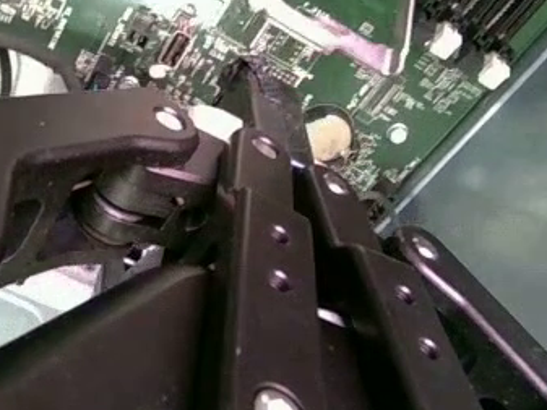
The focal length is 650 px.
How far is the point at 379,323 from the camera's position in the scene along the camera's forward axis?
0.306ft

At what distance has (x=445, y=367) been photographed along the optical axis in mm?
90

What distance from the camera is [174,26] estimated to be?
215 mm

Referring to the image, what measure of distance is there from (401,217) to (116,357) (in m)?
0.196

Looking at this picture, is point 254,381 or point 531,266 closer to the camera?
point 254,381

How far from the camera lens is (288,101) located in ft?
0.531

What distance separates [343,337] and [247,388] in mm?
32

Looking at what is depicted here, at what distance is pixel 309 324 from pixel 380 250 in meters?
0.042

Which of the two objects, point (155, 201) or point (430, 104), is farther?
point (430, 104)

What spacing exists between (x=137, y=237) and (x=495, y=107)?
16.4 cm

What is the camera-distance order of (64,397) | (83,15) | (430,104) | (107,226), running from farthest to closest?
(430,104)
(83,15)
(107,226)
(64,397)

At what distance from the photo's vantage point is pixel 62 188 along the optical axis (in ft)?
0.321

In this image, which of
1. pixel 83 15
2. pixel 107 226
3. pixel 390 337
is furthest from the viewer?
pixel 83 15

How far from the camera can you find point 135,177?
108 mm

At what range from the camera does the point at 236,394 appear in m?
0.067

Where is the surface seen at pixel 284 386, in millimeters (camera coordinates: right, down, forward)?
(1, 20, 72)

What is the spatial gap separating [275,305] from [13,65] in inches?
7.67

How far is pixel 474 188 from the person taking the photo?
234 millimetres

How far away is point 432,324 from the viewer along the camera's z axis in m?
0.098

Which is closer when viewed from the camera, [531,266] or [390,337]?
[390,337]

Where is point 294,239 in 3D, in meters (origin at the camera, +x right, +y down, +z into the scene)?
(0.003, 0.005, 0.100)

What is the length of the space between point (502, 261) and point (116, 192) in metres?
0.178

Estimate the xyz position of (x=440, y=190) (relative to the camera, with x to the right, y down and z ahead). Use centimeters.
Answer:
(6.1, -0.6, 24.5)
